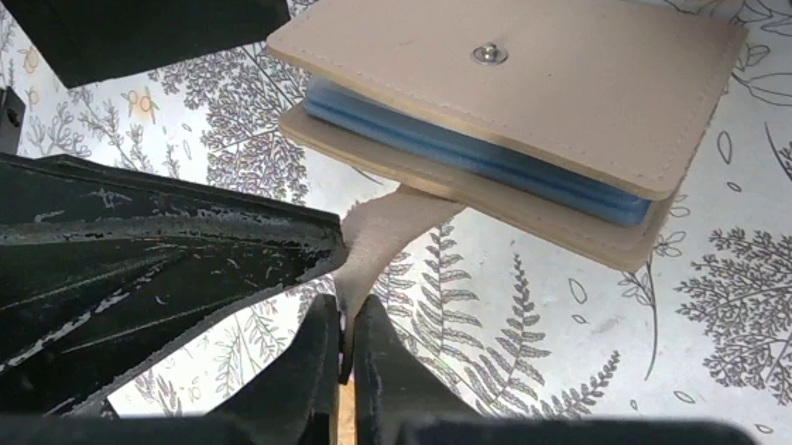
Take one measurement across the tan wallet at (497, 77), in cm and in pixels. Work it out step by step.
Real size ≈ 10.2 cm
Opposite edges: (313, 6), (693, 154)
Size in the image = √((693 - 313)² + (154 - 6)²) = 408 px
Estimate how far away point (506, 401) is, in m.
0.214
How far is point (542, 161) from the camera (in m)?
0.137
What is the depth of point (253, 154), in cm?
25.5
